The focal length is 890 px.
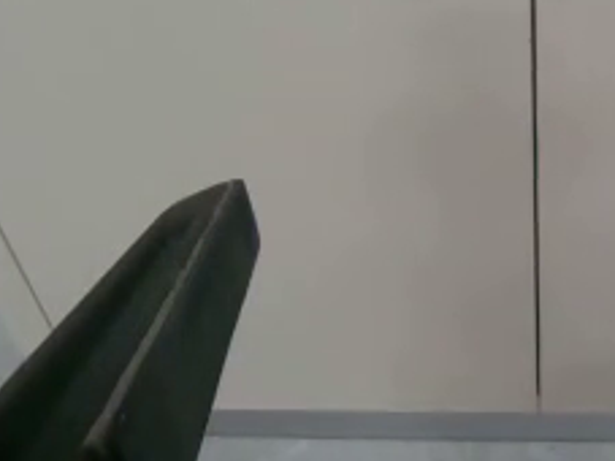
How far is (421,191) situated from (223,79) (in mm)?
149

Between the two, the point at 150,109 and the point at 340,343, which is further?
the point at 340,343

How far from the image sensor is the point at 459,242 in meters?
0.64

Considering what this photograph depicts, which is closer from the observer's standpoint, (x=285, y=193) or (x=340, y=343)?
(x=285, y=193)

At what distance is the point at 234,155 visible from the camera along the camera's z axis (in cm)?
62.6

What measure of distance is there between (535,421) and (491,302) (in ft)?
0.71

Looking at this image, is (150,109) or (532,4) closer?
(532,4)

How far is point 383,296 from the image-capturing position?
0.69 m

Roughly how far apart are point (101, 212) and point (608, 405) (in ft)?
1.43

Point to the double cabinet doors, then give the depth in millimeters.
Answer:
(535, 69), 539 millimeters

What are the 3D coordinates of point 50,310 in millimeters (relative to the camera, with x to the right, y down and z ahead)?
(-198, 65, 760)

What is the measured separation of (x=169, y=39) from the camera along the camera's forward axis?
22.81 inches

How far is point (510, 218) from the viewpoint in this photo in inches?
24.17

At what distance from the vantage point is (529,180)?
0.59 meters

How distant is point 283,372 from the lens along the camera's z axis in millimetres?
760

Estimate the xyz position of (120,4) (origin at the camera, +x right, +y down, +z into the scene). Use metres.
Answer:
(-0.109, -0.136, 0.571)

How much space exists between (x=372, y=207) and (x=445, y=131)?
3.35 inches

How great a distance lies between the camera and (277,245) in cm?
67.2
